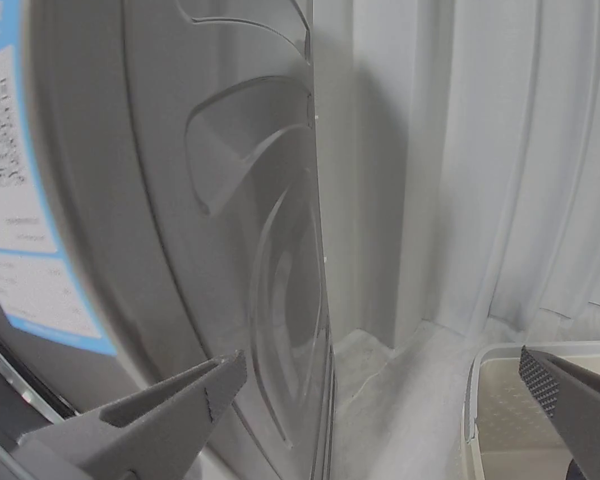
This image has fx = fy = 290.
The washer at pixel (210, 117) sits 12.7 cm from the camera.
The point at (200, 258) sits 12.7 cm from the camera.
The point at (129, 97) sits 7.6 cm from the camera.
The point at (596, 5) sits 26.3 cm from the camera.
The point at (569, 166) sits 44.6 cm from the camera.
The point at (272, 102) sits 21.0 cm from the camera.
